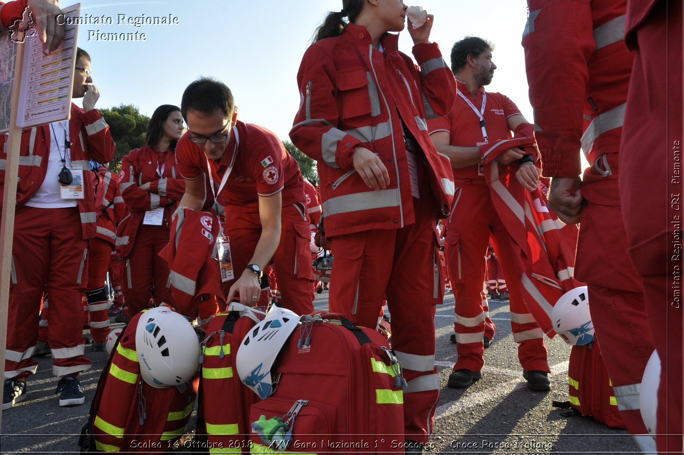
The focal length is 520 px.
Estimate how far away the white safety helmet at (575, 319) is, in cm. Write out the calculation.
Edge pixels: (573, 288), (573, 345)
Actual span ~ 33.2 cm
Span in the image = 345 - 288 = 57 px
Distance from the camera = focal length * actual span / span in the image = 520 * 33.2 / 57 = 302.9 cm
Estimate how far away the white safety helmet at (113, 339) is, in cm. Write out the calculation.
Edge pixels: (121, 328), (108, 354)
Actual span ~ 20.0 cm
Span in the image = sqrt((121 - 108)**2 + (354 - 328)**2) = 29 px
Distance from the camera = focal length * actual span / span in the image = 520 * 20.0 / 29 = 358.6 cm
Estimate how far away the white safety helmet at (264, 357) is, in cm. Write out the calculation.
Edge pixels: (287, 309), (253, 392)
Actual span ~ 36.8 cm
Span in the image = sqrt((287 - 253)**2 + (392 - 309)**2) = 90 px
Distance from the camera = focal length * actual span / span in the image = 520 * 36.8 / 90 = 212.6 cm
